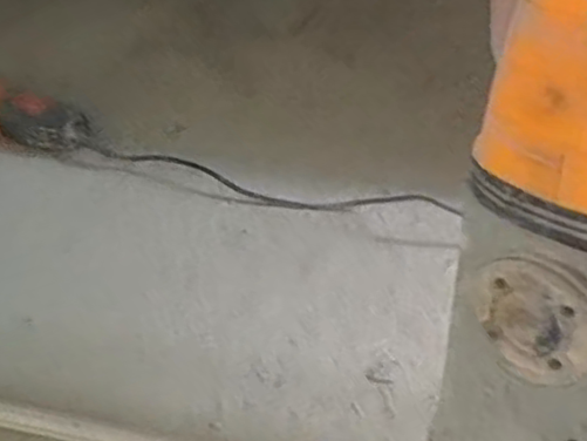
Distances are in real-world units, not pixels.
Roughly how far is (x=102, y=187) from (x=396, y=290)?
1.194 feet

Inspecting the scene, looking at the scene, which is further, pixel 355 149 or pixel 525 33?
pixel 355 149

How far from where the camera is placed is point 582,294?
22.4 centimetres

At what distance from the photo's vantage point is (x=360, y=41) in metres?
1.280

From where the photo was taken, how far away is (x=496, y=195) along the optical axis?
232mm

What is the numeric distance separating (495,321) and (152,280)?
55.3 centimetres

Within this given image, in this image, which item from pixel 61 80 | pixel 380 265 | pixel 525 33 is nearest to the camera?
pixel 525 33

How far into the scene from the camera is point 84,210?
2.828ft

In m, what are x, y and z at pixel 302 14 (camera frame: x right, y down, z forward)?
(0.014, -0.318, 1.232)

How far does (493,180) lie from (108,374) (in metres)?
0.502

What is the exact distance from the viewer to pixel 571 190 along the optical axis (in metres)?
0.213

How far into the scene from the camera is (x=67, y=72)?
1204mm

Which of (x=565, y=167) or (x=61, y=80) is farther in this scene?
(x=61, y=80)

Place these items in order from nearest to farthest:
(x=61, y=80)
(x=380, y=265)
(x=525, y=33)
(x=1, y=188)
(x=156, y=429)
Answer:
(x=525, y=33)
(x=156, y=429)
(x=380, y=265)
(x=1, y=188)
(x=61, y=80)

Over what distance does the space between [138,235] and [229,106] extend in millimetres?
272

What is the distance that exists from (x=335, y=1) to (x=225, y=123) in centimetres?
36.1

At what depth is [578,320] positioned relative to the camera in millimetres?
228

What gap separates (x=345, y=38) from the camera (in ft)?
4.109

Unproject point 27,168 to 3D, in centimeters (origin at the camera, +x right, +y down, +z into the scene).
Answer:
(-31.5, -6.2, 93.1)

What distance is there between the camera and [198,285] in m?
0.759

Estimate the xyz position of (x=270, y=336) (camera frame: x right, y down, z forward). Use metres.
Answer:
(-0.021, 0.101, 0.700)

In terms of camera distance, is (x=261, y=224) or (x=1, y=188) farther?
(x=1, y=188)

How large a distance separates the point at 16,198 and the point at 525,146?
30.83 inches
